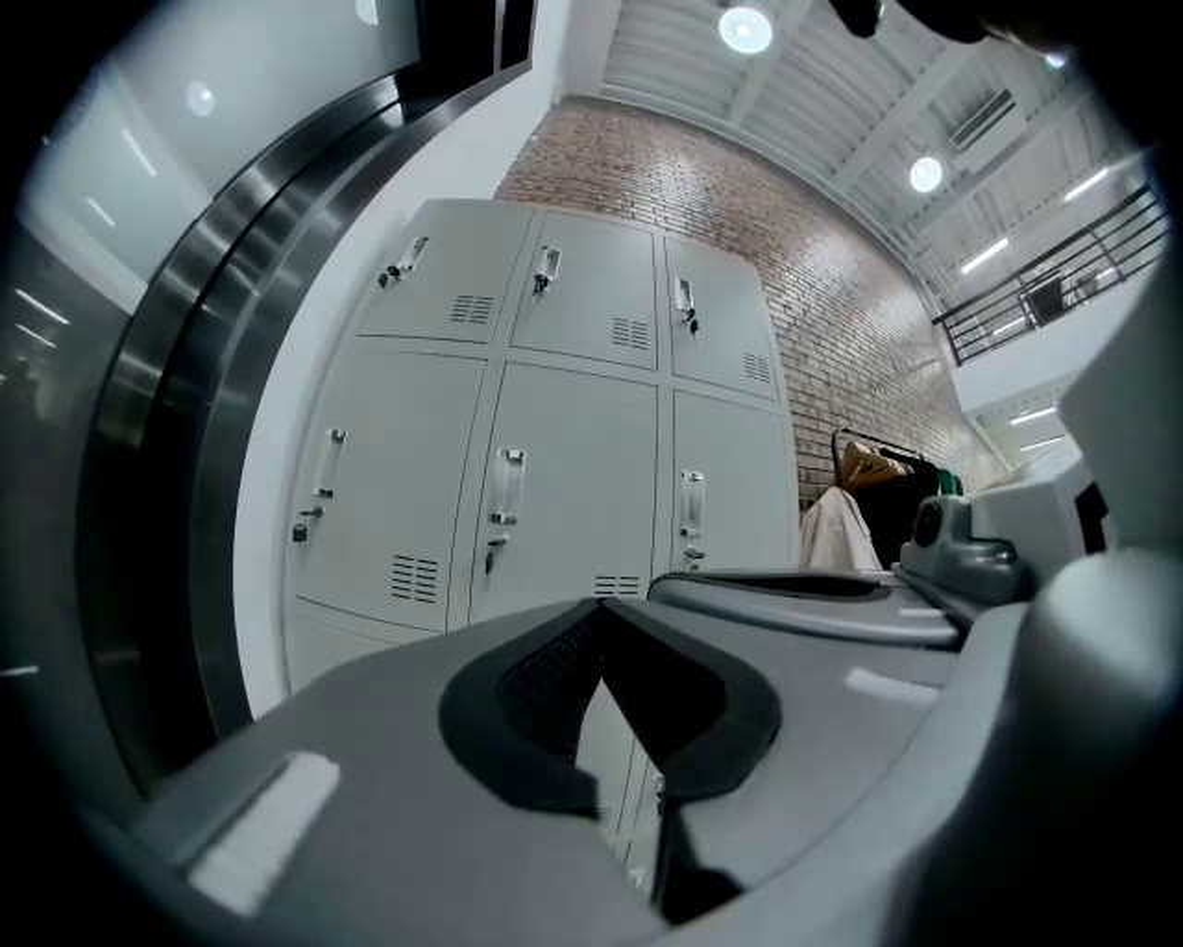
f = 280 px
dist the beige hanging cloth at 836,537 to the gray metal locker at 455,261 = 121.3 cm.
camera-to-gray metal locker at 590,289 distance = 48.4 cm.
